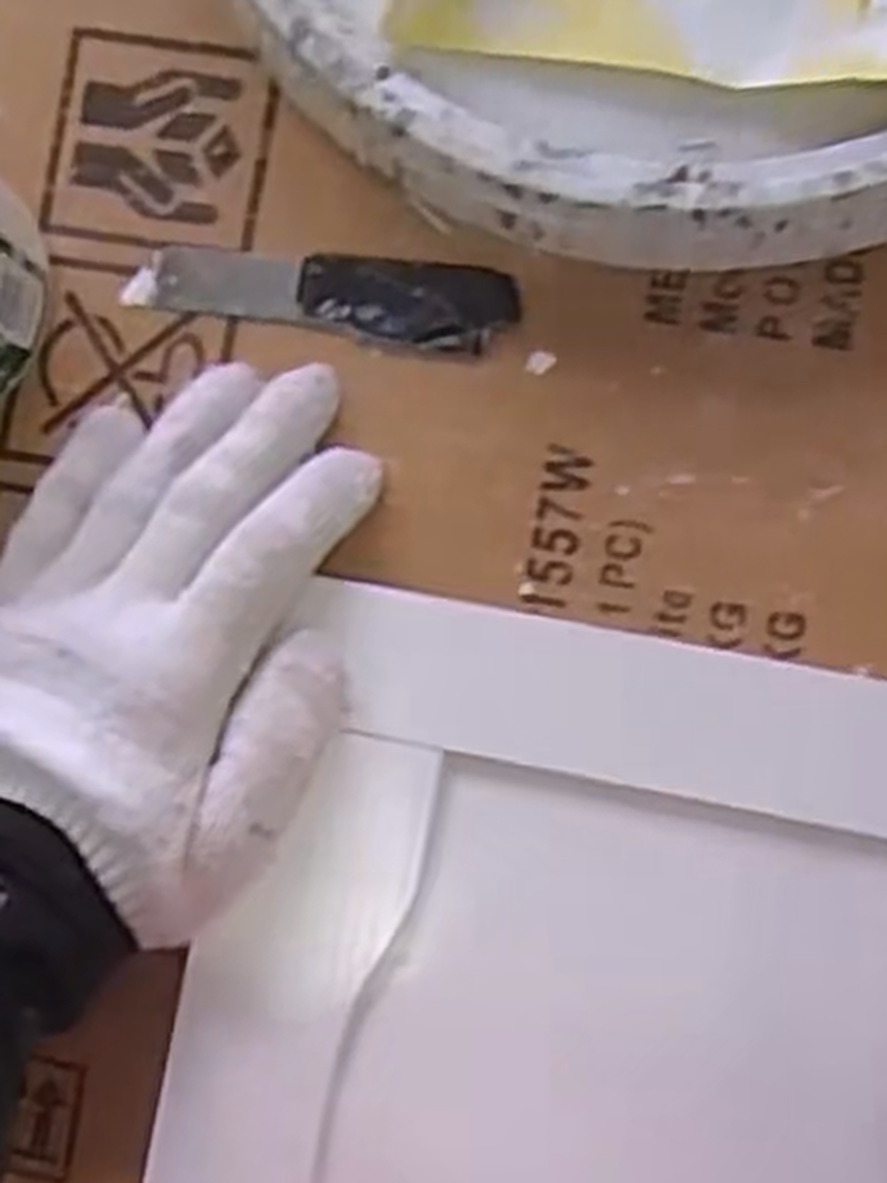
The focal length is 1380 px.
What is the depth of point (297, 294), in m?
0.39
